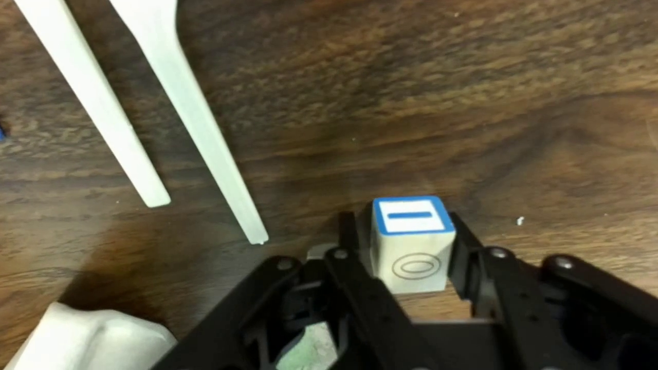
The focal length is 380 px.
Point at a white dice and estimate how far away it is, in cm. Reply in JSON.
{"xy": [413, 262], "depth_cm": 15.0}
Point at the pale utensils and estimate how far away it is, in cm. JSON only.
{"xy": [197, 117], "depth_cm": 13.7}
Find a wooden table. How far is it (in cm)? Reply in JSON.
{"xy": [555, 128], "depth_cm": 15.5}
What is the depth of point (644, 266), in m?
0.20
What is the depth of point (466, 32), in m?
0.13
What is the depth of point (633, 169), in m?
0.17
